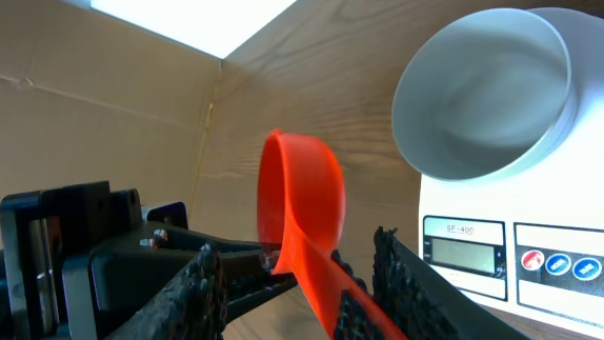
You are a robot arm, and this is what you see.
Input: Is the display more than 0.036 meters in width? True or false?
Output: False.
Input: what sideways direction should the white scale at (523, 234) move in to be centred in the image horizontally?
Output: left
